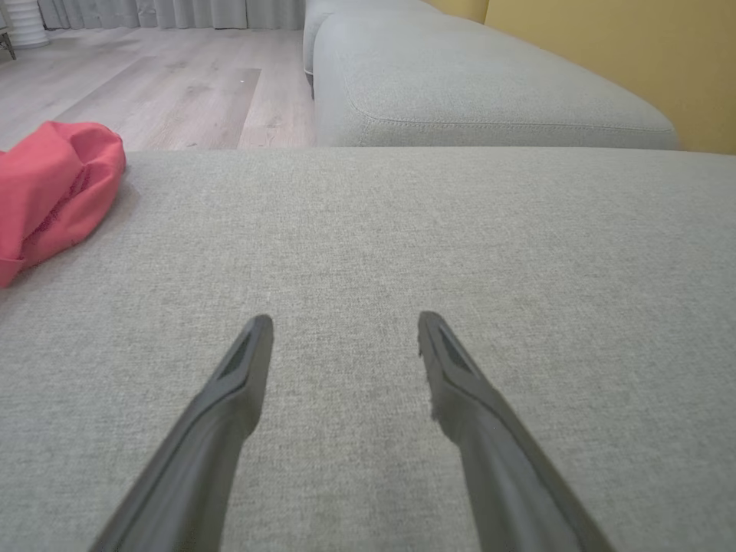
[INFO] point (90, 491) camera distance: 0.109 metres
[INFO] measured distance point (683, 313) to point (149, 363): 0.246 metres
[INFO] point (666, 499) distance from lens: 0.122 metres
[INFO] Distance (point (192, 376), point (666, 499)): 0.174 metres
